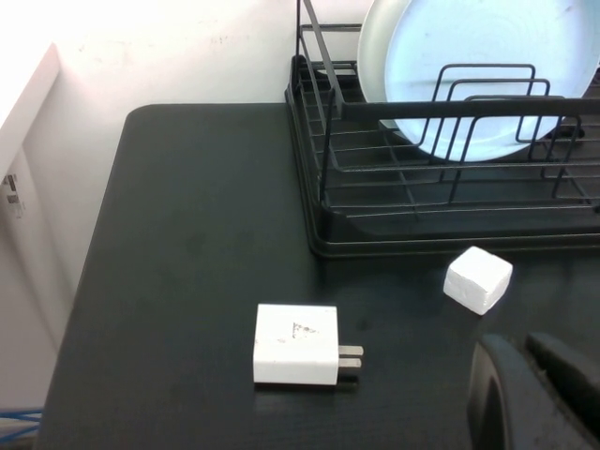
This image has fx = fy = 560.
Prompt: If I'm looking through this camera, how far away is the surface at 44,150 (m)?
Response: 0.787

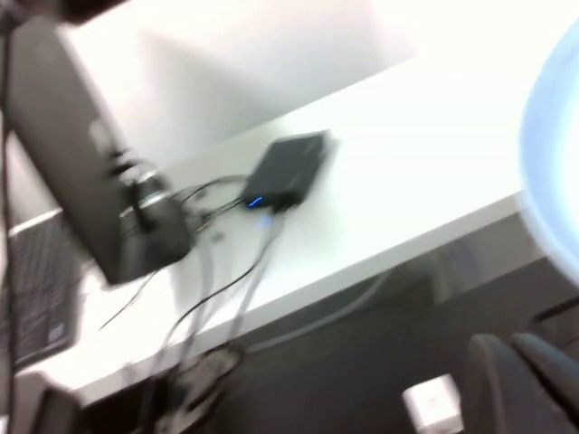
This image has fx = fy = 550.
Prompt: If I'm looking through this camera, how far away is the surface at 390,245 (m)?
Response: 0.788

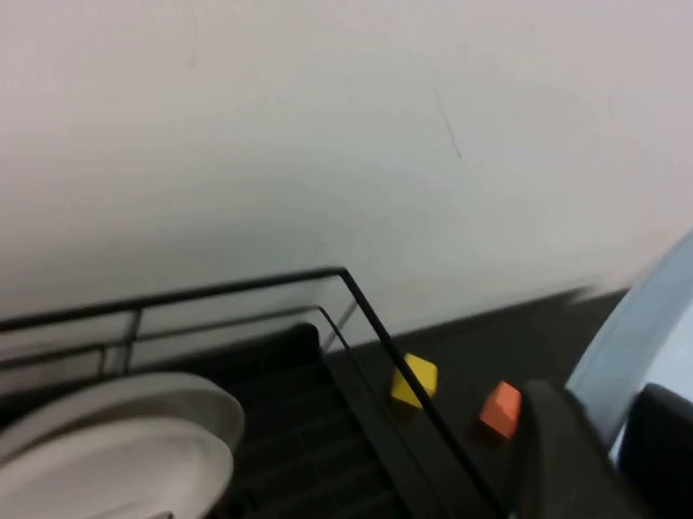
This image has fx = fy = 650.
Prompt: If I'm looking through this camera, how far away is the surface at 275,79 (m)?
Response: 0.409

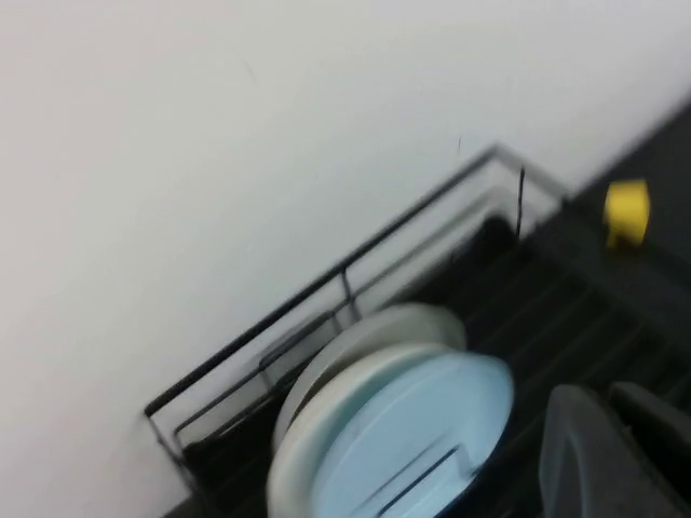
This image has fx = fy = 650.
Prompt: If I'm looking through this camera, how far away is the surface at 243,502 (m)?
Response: 0.612

